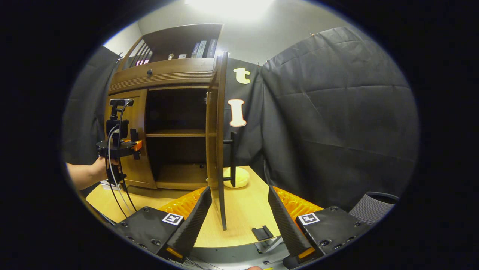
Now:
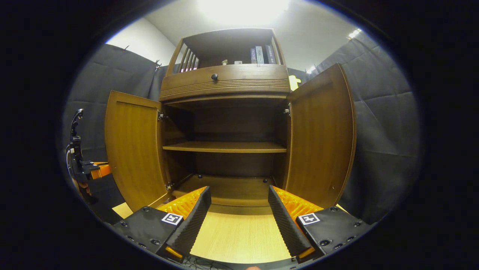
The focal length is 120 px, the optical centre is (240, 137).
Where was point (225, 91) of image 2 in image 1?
[158, 83]
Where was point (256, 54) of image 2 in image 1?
[199, 48]
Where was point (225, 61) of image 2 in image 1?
[171, 55]
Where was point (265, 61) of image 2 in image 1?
[203, 55]
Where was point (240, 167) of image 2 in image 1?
[179, 153]
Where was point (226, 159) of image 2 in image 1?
[166, 146]
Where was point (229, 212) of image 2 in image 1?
[169, 195]
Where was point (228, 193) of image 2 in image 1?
[166, 177]
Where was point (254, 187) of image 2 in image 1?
[189, 172]
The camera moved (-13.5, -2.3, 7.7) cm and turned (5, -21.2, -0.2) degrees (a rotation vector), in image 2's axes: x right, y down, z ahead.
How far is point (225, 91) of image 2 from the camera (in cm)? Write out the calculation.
Match in image 1: (158, 83)
Lens distortion: too large to triangulate
Depth ~ 41.5 cm
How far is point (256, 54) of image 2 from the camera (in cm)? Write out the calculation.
Match in image 1: (199, 48)
Lens distortion: too large to triangulate
Depth ~ 55.6 cm
